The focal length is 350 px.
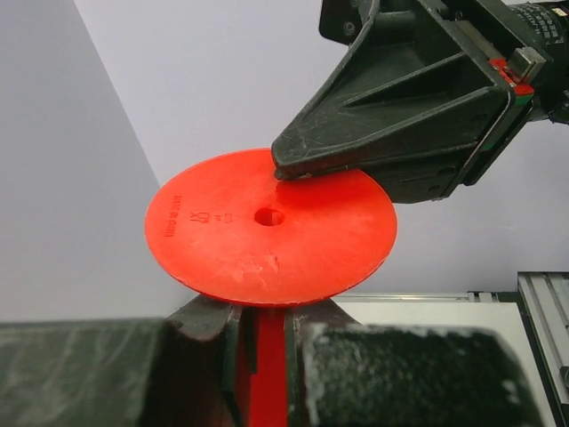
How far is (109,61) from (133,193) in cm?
27.4

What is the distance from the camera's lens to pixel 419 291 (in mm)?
759

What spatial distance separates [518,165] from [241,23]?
532 millimetres

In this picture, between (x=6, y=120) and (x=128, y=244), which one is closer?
(x=6, y=120)

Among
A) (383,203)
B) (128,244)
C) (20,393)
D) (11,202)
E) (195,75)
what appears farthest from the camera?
(128,244)

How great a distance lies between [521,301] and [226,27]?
2.409 feet

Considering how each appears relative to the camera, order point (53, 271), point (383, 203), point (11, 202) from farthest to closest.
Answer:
point (53, 271), point (11, 202), point (383, 203)

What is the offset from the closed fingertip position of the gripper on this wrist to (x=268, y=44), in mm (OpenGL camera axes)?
(-31, 321, -464)

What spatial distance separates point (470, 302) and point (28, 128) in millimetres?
832

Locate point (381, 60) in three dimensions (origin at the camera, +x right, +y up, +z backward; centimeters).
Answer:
(4.0, 6.7, -14.8)

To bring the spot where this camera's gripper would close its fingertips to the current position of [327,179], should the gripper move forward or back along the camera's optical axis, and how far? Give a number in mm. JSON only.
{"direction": "back", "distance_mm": 26}

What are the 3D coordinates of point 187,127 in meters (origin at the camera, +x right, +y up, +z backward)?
(-0.215, 0.190, -0.738)

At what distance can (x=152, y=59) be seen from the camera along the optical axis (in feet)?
2.234

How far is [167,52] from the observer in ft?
2.186

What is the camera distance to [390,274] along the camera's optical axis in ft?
2.497

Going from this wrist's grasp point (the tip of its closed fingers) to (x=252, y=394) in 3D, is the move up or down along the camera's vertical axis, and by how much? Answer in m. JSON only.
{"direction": "down", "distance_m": 0.022}

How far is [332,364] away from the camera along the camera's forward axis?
3.2 cm

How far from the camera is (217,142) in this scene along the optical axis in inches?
28.93

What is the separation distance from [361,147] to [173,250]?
7.0 centimetres

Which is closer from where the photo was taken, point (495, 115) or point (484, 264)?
point (495, 115)

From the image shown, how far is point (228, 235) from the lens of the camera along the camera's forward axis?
9.9cm

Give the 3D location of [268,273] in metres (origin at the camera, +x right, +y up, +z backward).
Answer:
(-0.005, -0.014, -0.089)

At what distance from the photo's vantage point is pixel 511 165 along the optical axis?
1.887 ft

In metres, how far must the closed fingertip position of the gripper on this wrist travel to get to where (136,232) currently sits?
0.698

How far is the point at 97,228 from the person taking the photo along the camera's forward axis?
675 millimetres

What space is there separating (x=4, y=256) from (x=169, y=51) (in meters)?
0.453
